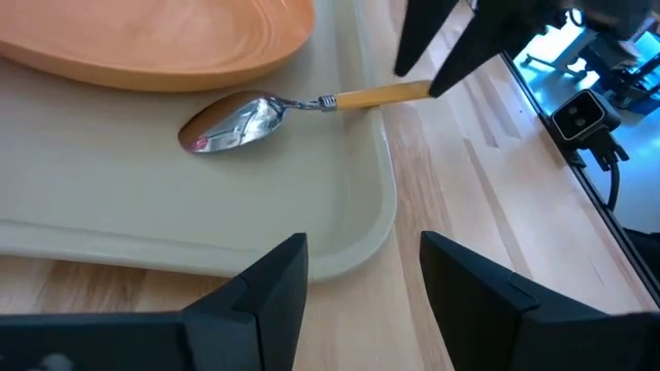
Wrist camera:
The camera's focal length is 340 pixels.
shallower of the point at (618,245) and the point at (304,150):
the point at (304,150)
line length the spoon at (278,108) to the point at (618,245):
32.0 centimeters
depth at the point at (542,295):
6.4 centimeters
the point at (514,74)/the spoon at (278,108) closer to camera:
the spoon at (278,108)
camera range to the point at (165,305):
14.1 centimeters
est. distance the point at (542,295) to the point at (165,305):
13.9 centimeters
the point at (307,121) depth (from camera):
24.3 centimeters
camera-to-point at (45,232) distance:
12.4 centimeters
